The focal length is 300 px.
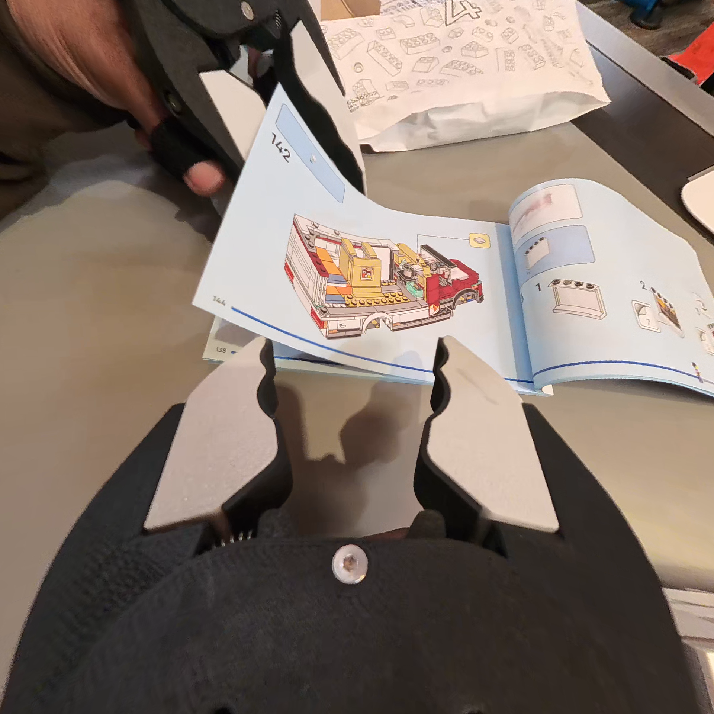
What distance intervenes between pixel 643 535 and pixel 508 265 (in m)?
0.17

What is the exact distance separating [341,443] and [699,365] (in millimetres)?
195

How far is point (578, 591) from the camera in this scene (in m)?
0.05

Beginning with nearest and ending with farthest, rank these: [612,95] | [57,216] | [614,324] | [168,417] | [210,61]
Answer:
[168,417]
[210,61]
[614,324]
[57,216]
[612,95]

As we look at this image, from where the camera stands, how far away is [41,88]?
0.494ft

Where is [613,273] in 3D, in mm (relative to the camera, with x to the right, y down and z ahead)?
(136, -44, 159)

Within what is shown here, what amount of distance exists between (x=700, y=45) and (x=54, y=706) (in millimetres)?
3601

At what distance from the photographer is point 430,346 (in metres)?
0.18

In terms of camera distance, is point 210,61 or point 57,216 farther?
point 57,216

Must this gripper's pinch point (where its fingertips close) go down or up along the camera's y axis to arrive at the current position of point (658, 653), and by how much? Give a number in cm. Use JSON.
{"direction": "down", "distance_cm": 5.2}

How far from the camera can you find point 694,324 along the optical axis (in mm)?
175

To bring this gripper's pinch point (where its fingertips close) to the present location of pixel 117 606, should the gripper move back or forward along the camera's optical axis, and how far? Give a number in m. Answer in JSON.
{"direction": "back", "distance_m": 0.096}

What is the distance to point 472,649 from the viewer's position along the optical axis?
0.135ft

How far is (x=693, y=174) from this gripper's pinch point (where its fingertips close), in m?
0.36

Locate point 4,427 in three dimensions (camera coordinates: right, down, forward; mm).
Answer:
(-170, 34, 145)

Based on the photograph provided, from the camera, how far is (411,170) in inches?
9.35

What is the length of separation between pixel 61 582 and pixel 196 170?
0.523 feet

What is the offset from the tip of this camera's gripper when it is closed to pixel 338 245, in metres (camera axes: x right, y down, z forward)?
(-0.010, -0.058, 0.035)

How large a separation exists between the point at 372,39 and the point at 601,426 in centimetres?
32.1

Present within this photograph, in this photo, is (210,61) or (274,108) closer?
(210,61)

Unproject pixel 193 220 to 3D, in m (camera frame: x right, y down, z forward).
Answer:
(-0.109, -0.092, 0.201)

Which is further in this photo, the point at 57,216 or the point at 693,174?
the point at 693,174

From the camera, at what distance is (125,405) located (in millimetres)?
154

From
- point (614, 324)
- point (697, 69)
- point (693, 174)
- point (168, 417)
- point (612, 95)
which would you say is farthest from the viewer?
point (697, 69)

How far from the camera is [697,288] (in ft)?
0.67

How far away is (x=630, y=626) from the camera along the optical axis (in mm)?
46

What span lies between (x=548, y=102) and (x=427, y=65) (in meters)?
0.10
